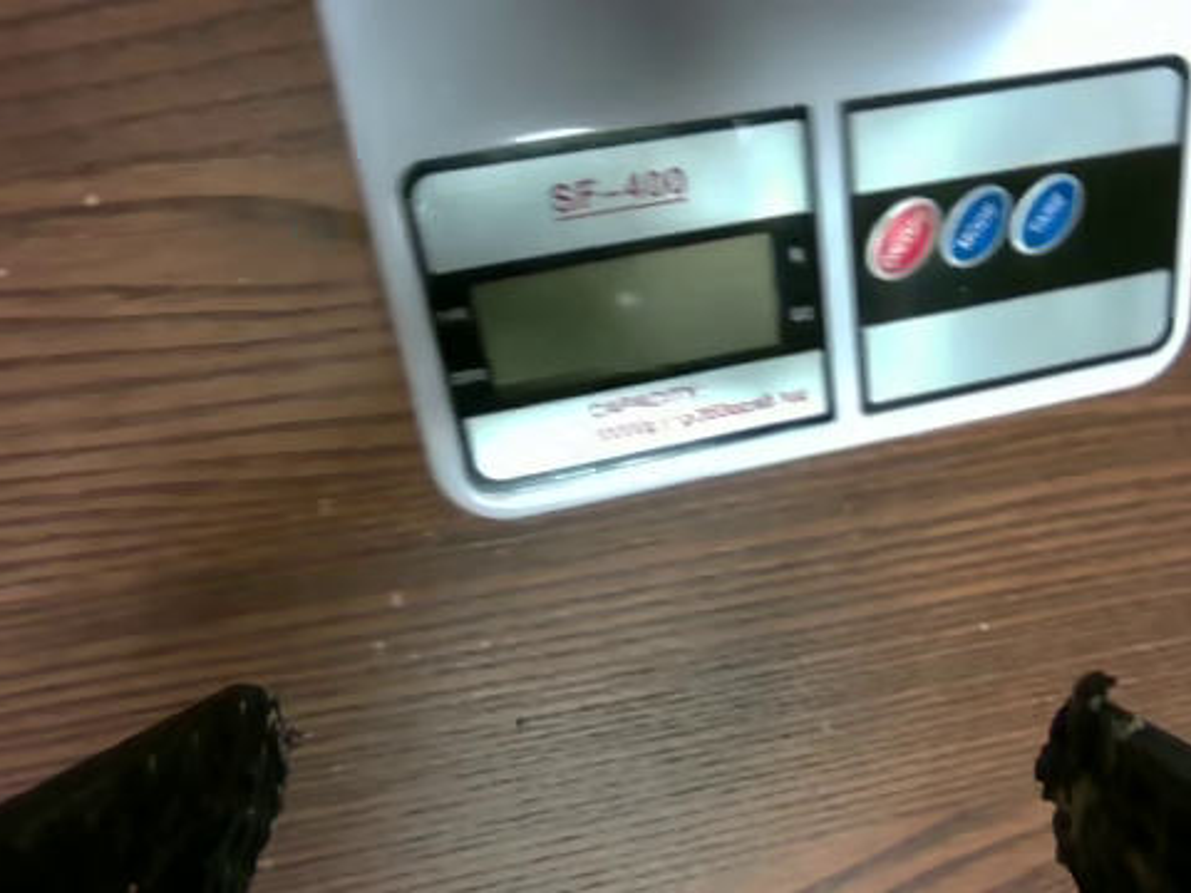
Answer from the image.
Planning a pinch grasp on the display seen at (671, 308): how wide is it? Round it.
=> 2 cm
Longest side of the display seen at (671, 308) — how long? Round it.
=> 5 cm
what depth is the display seen at (671, 308) at
Round it.
=> 14 cm
